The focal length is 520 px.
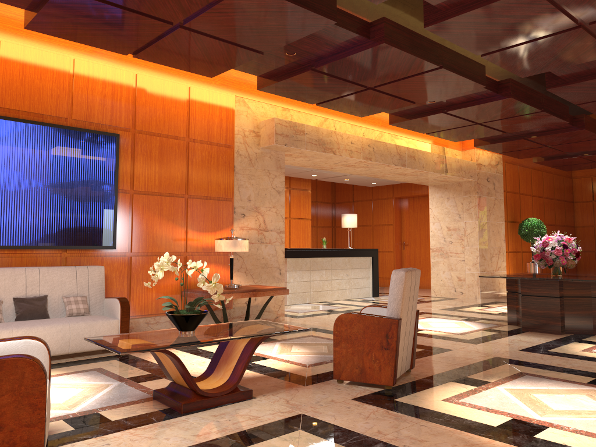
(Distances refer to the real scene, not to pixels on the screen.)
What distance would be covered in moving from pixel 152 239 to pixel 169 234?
25 centimetres

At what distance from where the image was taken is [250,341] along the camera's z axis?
406cm

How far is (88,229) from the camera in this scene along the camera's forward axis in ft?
20.3

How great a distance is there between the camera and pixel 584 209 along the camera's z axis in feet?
54.7

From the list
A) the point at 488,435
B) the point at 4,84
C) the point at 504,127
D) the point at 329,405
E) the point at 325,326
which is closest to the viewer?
the point at 488,435

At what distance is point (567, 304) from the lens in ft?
22.8

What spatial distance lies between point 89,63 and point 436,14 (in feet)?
13.7

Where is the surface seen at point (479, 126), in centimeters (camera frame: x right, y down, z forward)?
(318, -135, 903)

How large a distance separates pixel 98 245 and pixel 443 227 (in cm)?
873

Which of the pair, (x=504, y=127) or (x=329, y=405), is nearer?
(x=329, y=405)

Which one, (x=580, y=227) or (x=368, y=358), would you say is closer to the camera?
(x=368, y=358)

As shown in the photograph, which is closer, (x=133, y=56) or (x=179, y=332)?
(x=179, y=332)

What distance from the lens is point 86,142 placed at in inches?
246

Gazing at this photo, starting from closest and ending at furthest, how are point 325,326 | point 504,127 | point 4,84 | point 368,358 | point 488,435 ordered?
point 488,435
point 368,358
point 4,84
point 325,326
point 504,127

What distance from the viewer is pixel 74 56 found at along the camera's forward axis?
247 inches

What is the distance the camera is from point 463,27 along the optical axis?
16.5 feet

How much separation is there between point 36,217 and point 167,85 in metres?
2.48

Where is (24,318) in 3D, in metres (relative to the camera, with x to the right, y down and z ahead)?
(-2.80, 1.18, 5.29)

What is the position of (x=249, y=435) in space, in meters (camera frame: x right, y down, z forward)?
(-0.30, 1.41, 3.13)

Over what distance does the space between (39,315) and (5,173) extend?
62.9 inches

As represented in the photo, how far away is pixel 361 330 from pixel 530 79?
6980 millimetres

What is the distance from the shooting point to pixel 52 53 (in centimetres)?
609

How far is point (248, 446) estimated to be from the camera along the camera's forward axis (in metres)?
2.97
